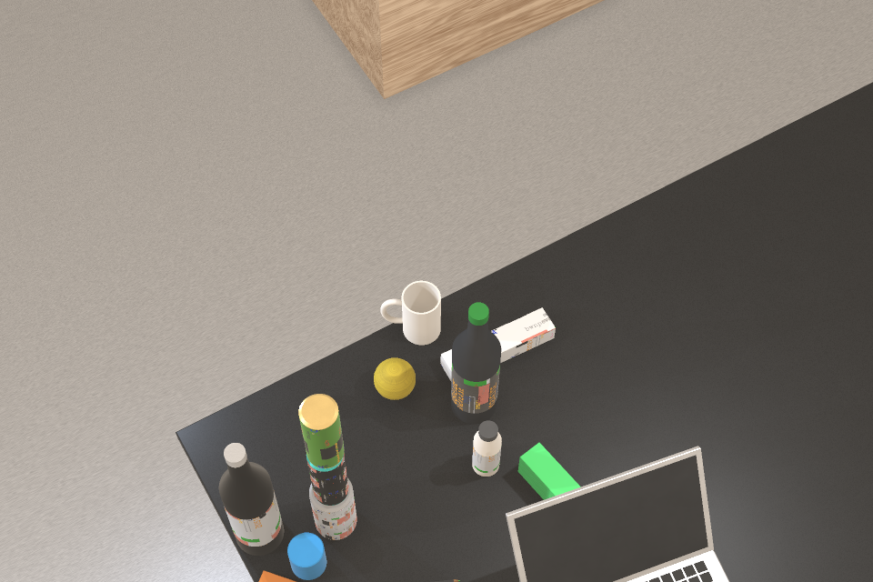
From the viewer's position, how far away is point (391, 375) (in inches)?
83.83

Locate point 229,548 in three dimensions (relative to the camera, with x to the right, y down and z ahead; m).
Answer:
(-0.454, 0.565, 2.874)

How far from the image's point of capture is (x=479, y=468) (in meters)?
2.09

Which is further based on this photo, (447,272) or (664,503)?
(447,272)

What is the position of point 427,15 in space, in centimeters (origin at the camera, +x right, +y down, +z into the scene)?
(-2.2, -70.5, 336.0)

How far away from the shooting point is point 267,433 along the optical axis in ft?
7.05

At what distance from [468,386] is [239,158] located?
1.58 meters

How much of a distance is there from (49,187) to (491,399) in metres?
1.74

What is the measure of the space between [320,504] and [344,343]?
1.21m

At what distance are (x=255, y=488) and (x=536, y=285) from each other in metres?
0.68

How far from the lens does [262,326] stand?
316.9 centimetres

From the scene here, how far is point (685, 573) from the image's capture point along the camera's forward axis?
2012 mm

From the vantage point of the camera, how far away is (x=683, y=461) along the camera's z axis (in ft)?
6.40

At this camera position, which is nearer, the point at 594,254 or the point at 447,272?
the point at 594,254

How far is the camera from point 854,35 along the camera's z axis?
11.997ft

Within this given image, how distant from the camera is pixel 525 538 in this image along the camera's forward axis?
191.8 centimetres

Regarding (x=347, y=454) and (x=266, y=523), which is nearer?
(x=266, y=523)
